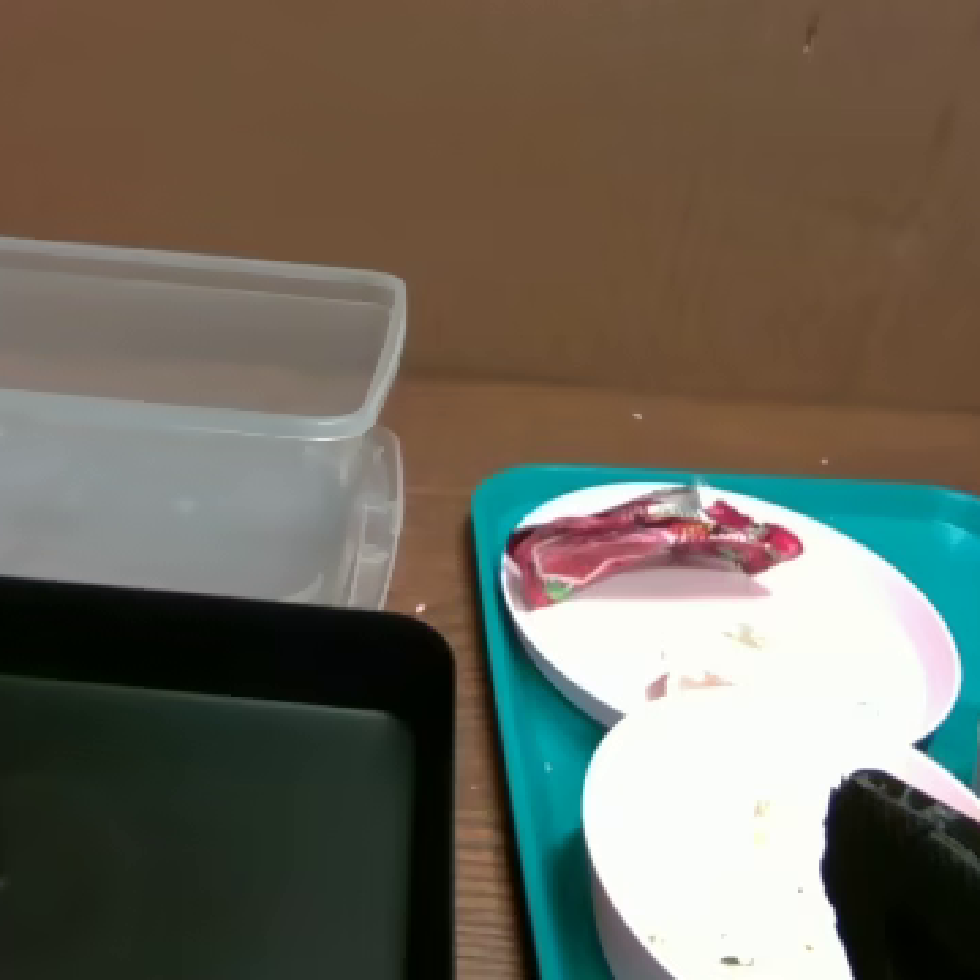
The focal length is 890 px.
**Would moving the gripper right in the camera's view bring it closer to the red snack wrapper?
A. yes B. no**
A

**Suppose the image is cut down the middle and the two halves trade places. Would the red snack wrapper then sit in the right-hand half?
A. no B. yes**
A

